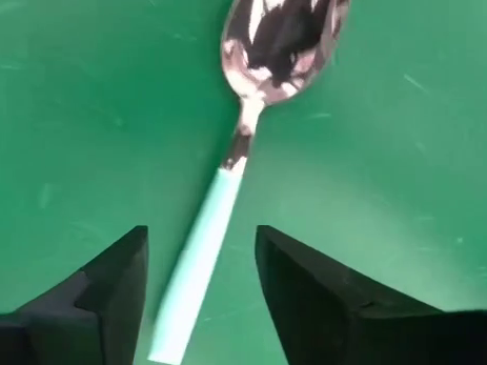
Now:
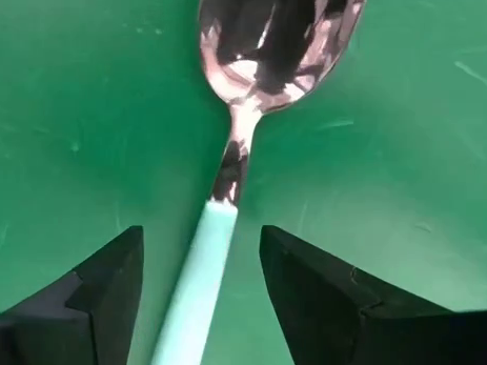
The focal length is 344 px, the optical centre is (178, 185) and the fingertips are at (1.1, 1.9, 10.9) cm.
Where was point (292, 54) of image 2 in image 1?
[290, 60]
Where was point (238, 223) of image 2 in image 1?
[240, 190]
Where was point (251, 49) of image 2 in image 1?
[260, 55]
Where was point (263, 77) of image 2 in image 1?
[268, 76]
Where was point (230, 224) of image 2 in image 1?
[235, 188]
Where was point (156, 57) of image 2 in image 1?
[188, 57]
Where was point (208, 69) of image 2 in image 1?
[227, 68]
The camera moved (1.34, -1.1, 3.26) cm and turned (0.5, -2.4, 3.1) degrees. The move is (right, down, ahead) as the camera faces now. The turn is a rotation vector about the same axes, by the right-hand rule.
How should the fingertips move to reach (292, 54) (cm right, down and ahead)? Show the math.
Same point in image 1: (290, 60)
Lens distortion: small
Without the rotation = (290, 60) rotated by (-0.5, 2.4, -3.1) degrees = (299, 55)
Disparity in x = 299 - 292 = 7 px, too small to triangulate
Depth ≈ 9.2 cm
Right of the camera = (x - centre x) * depth / focal length = (292 - 178) * 9.2 / 344 = 3.0 cm
Down from the camera = (y - centre y) * depth / focal length = (54 - 185) * 9.2 / 344 = -3.5 cm
Offset = (right, down, depth) - fingertips = (3.0, -3.5, 9.2) - (1.1, 1.9, 10.9) = (1.9, -5.4, -1.7) cm
Between the fingers? no
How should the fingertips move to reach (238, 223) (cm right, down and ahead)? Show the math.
Same point in image 1: (240, 190)
Lens distortion: small
Without the rotation = (240, 190) rotated by (-0.5, 2.4, -3.1) degrees = (255, 189)
Disparity in y = 189 - 223 = -34 px
Pixels from centre = 189 - 185 = 4 px
Depth = (focal length * move down - pixels from centre * move ahead) / disparity = (344 * (-1.1) - 4 * 3.26) / (-34) = (-378.4 - 13.04) / (-34) = -391.44 / (-34) = 11.5 cm
Right of the camera = (x - centre x) * depth / focal length = (238 - 178) * 11.5 / 344 = 2.0 cm
Down from the camera = (y - centre y) * depth / focal length = (223 - 185) * 11.5 / 344 = 1.3 cm
Offset = (right, down, depth) - fingertips = (2.0, 1.3, 11.5) - (1.1, 1.9, 10.9) = (0.9, -0.6, 0.6) cm
Between the fingers? maybe
